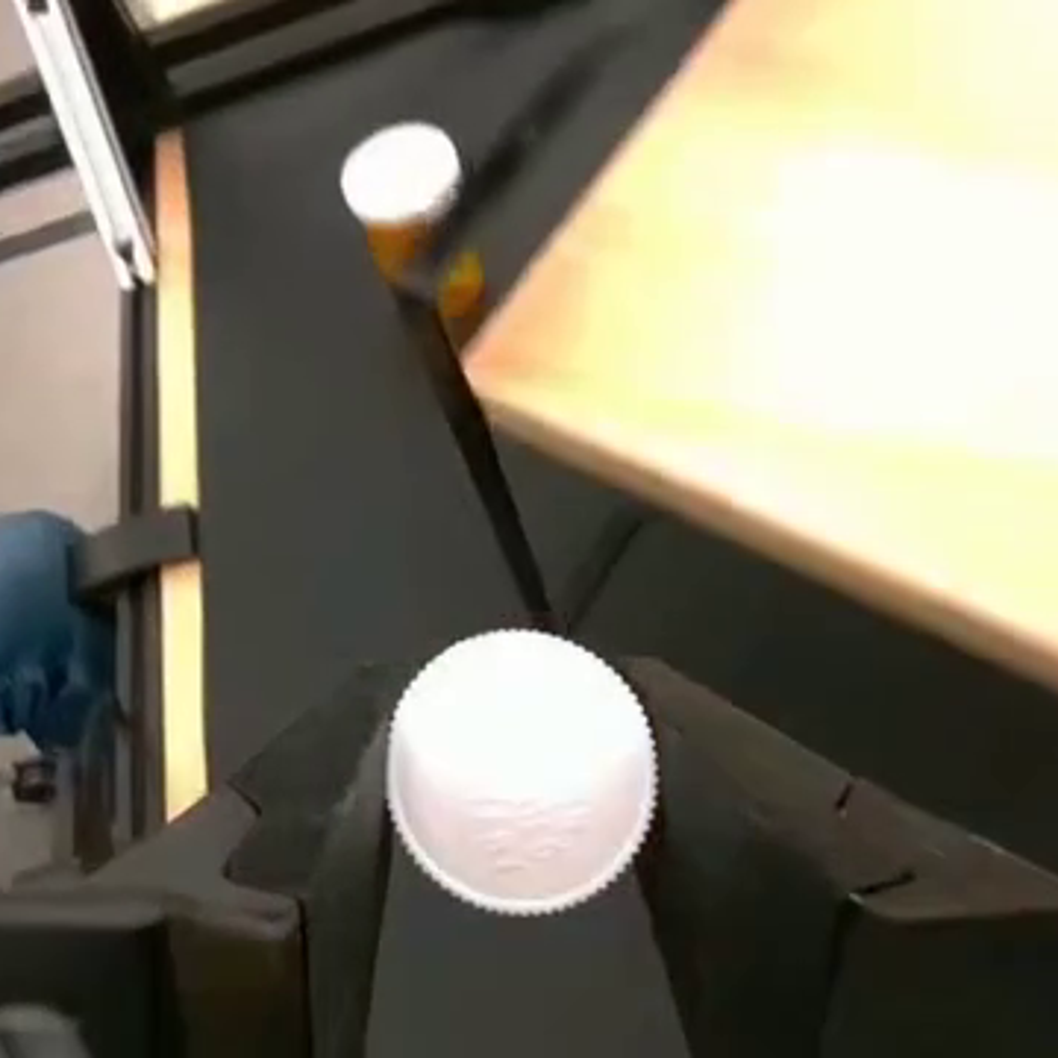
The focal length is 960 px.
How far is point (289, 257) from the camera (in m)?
0.450
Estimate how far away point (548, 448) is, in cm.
20.0
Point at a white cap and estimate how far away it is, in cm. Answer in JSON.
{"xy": [524, 759], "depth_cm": 9.0}
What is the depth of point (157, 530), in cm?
38.9
